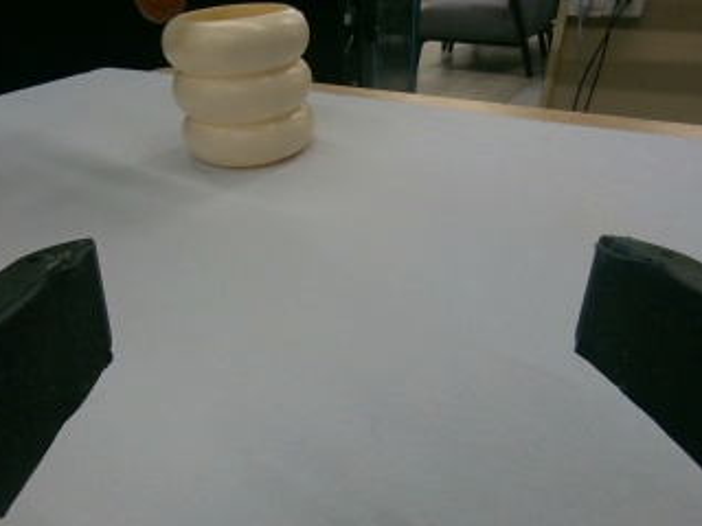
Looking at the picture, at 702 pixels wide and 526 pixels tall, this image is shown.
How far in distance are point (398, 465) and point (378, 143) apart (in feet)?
0.92

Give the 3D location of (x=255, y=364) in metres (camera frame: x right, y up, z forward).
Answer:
(-0.038, -0.041, 0.188)

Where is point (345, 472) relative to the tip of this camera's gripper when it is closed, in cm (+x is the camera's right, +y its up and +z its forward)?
(-0.1, -6.0, 3.7)

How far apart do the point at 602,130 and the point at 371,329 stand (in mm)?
289

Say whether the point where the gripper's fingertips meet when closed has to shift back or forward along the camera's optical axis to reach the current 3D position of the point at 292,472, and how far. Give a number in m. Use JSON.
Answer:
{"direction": "forward", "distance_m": 0.037}

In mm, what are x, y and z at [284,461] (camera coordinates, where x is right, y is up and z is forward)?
(-22, -65, 153)

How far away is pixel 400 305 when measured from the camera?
21.6 cm

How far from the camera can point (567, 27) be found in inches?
53.84

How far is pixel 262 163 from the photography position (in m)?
0.34

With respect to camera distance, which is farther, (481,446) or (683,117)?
(683,117)

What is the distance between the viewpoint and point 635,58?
1.31 metres

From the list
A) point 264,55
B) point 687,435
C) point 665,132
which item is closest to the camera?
point 687,435

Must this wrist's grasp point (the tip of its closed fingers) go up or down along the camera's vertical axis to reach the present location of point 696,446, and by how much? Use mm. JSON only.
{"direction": "down", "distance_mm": 21}

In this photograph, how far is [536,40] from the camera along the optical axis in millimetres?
3463

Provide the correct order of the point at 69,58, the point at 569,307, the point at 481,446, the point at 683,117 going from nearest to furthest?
the point at 481,446, the point at 569,307, the point at 69,58, the point at 683,117

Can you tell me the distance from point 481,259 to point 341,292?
0.243 feet

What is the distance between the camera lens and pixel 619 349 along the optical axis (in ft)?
0.29

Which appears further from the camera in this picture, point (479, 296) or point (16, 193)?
point (16, 193)

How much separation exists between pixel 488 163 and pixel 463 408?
217 millimetres

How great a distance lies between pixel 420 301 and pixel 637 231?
130 mm

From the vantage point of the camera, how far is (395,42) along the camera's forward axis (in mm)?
2089

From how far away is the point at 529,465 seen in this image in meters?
0.15

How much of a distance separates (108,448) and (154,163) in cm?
25.8

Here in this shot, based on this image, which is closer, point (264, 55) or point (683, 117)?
point (264, 55)

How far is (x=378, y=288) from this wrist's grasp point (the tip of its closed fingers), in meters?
0.12

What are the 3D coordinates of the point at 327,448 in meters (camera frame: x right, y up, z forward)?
(-0.008, -0.061, 0.157)

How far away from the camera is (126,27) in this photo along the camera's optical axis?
2.945 ft
